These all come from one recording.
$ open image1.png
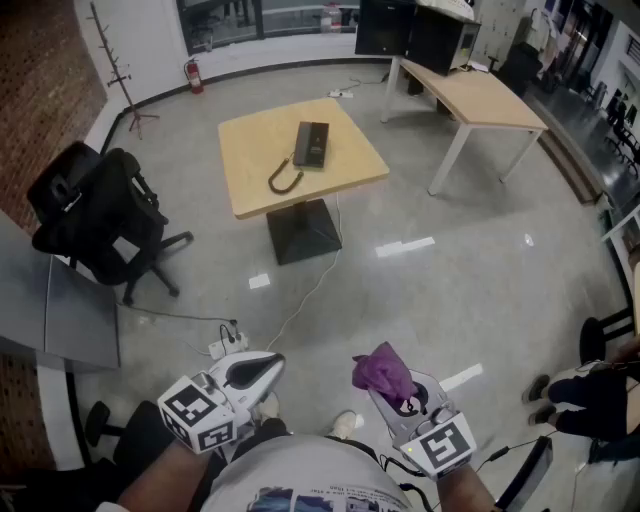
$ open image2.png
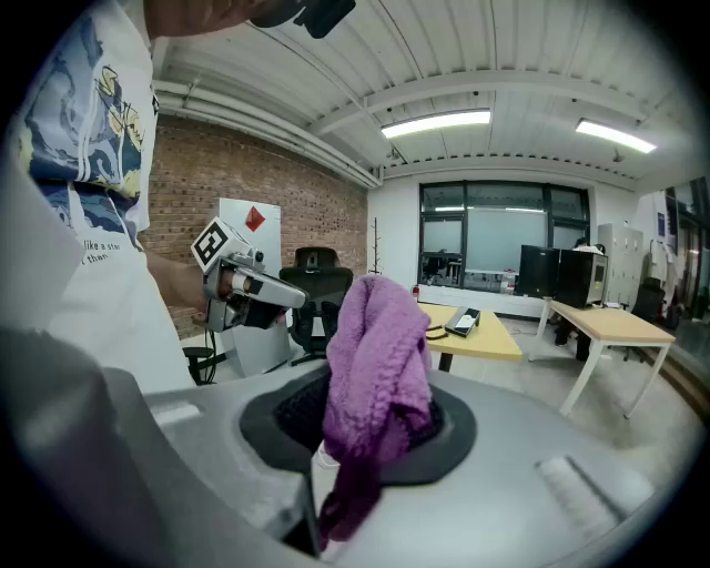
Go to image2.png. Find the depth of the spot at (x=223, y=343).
Approx. 1.31 metres.
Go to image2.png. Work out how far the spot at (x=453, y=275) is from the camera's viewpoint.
Approx. 3.08 metres.
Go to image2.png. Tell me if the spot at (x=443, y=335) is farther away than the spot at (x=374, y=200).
No.
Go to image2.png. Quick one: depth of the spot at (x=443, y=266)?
Approx. 3.18 metres.
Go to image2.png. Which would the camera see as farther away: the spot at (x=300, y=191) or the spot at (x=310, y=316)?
The spot at (x=300, y=191).
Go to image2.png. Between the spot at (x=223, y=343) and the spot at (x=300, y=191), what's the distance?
Approx. 2.02 metres.
